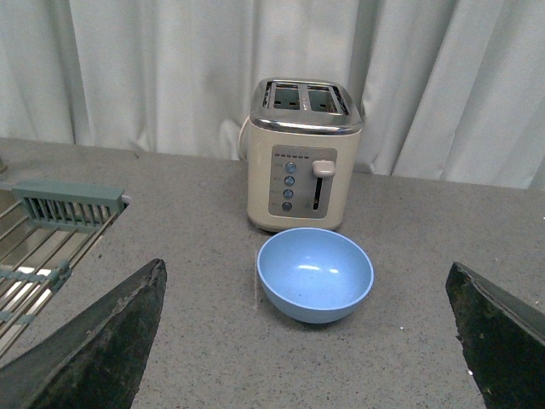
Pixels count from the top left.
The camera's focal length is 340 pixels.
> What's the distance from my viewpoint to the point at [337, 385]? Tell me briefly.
I'd estimate 13.0 inches.
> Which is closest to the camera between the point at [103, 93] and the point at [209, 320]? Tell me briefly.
the point at [209, 320]
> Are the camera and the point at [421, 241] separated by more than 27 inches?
No
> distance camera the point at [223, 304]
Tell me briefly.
I'd estimate 16.1 inches.
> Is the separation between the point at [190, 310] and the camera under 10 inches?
No
